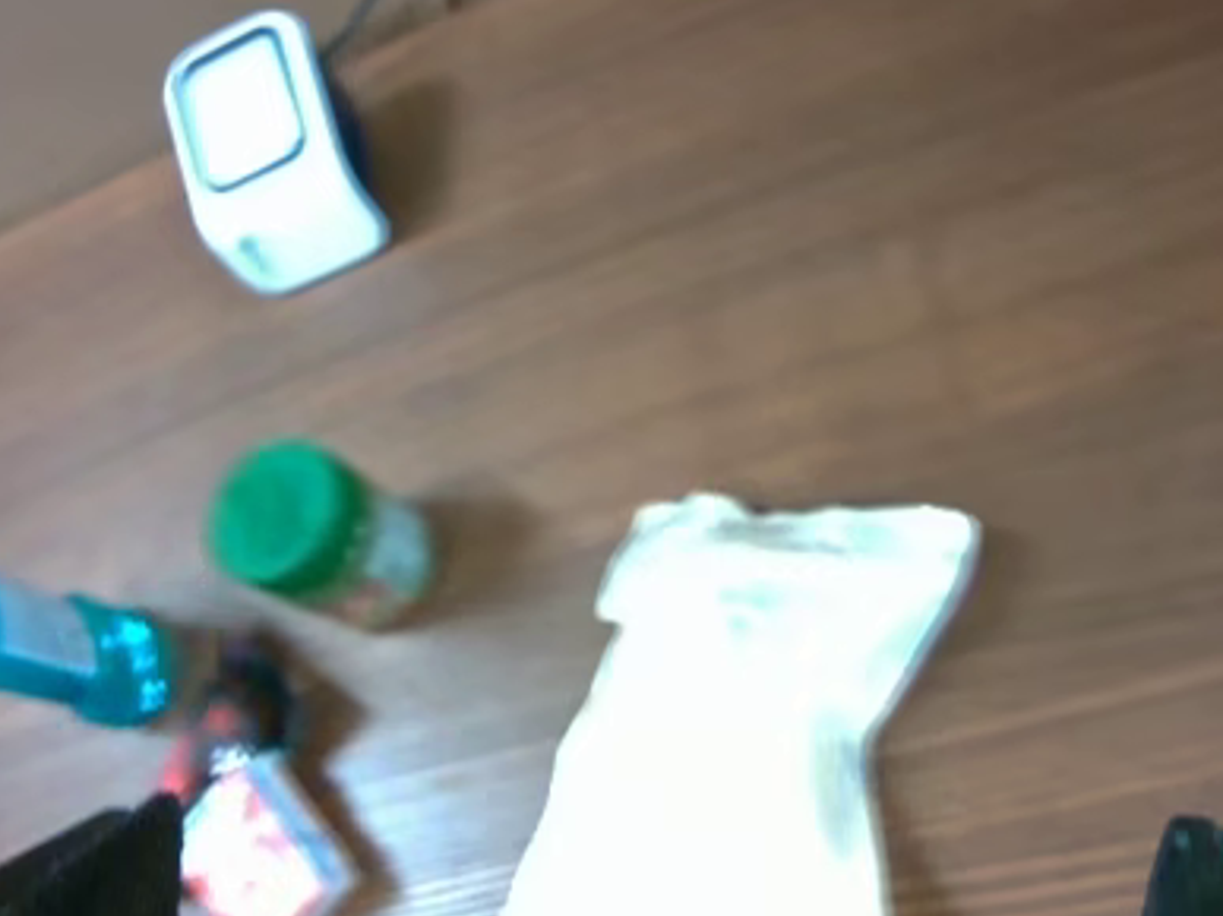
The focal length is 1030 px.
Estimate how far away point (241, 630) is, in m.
0.517
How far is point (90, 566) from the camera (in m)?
0.572
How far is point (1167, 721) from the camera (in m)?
0.359
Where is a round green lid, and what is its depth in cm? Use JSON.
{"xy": [289, 510], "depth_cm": 42.4}
